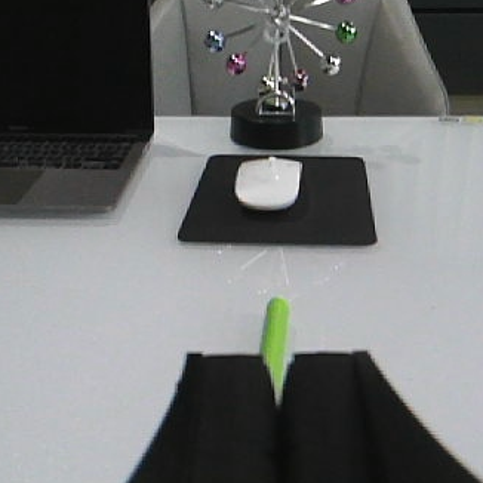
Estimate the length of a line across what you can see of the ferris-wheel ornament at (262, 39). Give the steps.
Real size ~ 16.6 cm
Edge pixels: (203, 39), (356, 39)
Size in the image = 356 - 203 = 153 px
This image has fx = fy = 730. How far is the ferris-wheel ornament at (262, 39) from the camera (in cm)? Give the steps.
Distance = focal length * real size / size in the image = 730 * 16.6 / 153 = 79.2 cm
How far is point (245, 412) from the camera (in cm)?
10.1
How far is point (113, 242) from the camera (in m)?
0.591
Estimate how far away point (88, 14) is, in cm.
79.0
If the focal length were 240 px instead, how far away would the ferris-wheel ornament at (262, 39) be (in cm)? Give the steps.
Distance = focal length * real size / size in the image = 240 * 16.6 / 153 = 26.0 cm
